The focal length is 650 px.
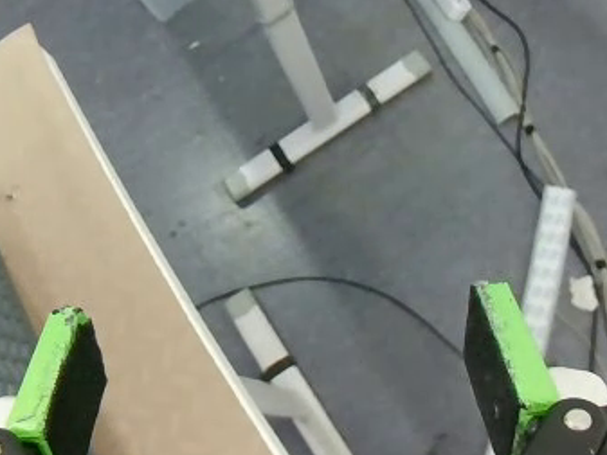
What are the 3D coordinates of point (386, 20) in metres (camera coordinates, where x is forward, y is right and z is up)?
(1.441, 0.191, 0.470)

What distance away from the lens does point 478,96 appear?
1.332 metres

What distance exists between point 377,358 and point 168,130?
2.332 feet

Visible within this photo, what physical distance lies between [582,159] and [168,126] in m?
0.924

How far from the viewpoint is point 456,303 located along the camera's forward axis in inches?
48.41

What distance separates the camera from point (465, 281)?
4.058 ft

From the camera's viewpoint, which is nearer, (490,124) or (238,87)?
(490,124)

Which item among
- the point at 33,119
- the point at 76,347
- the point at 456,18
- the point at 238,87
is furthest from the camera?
the point at 238,87

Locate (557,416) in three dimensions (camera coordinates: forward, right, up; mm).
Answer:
(90, 37, -29)

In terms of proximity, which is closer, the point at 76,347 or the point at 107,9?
the point at 76,347

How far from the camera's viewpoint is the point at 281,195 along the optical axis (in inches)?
54.44

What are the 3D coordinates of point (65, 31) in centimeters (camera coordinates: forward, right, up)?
(168.0, -66.0, 53.5)

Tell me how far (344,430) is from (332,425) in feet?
0.086

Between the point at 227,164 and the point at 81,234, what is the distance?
1031mm

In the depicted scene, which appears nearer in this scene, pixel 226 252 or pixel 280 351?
pixel 280 351

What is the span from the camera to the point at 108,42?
162.9cm

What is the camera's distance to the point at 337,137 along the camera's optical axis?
1389 mm

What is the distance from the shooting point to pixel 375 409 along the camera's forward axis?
3.967 feet

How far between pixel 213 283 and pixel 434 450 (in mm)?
562

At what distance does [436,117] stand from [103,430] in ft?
3.633

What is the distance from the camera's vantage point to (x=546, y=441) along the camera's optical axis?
86 mm

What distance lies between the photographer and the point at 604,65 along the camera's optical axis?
127.9cm

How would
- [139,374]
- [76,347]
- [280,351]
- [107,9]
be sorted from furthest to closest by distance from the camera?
1. [107,9]
2. [280,351]
3. [139,374]
4. [76,347]
